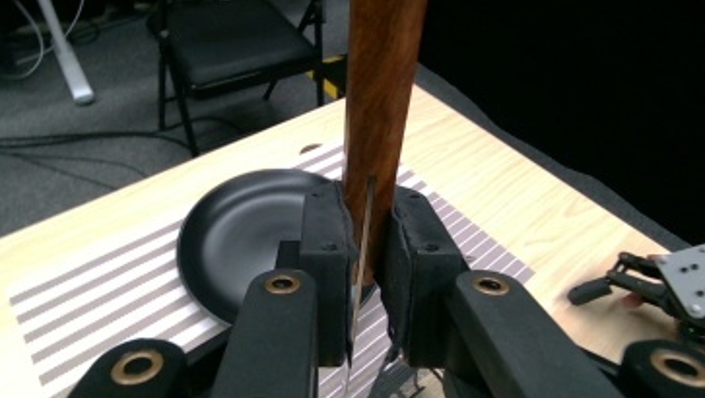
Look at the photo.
what is distance between the surface at 59,164 and the surface at 502,315
Measure in cm.
roughly 157.5 centimeters

what is distance between the surface at 503,383 and the surface at 599,280
Measure in cm.
roughly 44.9 centimeters

what is distance between the surface at 540,327 and the surface at 237,154
Measure in cm.
roughly 52.2 centimeters

What's the distance to the surface at 540,327 from the camera position? Measure in cm.
roughly 6.3 centimeters

distance camera the surface at 599,280
Measure in cm.
roughly 43.9 centimeters

Looking at this photo, what's the depth of the surface at 59,164? Measure in cm.
roughly 130.0 centimeters

is the surface at 467,290 nearer to camera compared to the surface at 237,154
yes

What distance is the surface at 502,315 from the camera at? Measure in cm.
roughly 6.6 centimeters

